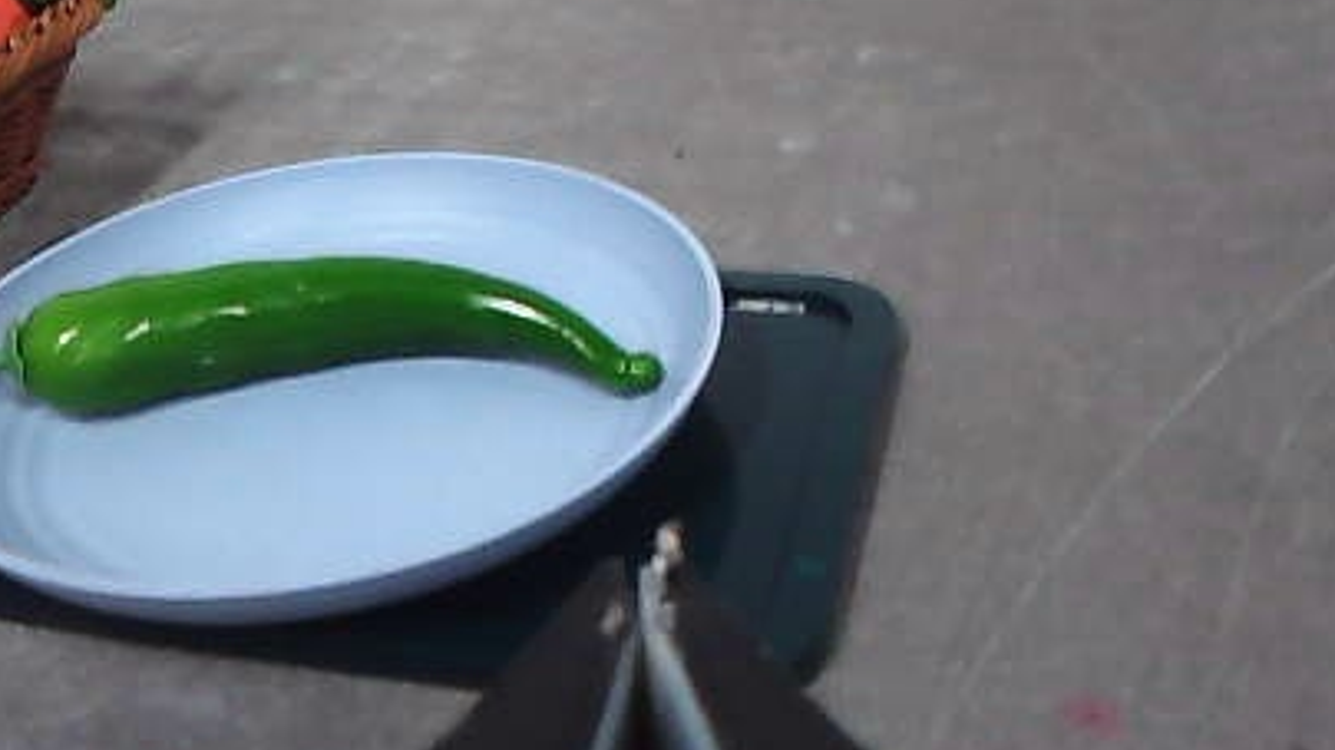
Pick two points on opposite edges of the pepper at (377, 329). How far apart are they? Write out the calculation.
True span ~ 14.6 cm
Endpoints: (3, 344), (588, 322)
Span in the image = sqrt((588 - 3)**2 + (344 - 322)**2) = 585 px
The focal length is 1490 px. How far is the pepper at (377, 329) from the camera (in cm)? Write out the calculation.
Distance from the camera = focal length * true span / span in the image = 1490 * 14.6 / 585 = 37.2 cm
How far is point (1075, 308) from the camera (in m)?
0.407
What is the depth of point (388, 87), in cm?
58.0
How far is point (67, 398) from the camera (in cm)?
37.5
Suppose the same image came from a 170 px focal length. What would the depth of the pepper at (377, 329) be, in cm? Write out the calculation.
Distance from the camera = focal length * true span / span in the image = 170 * 14.6 / 585 = 4.2 cm
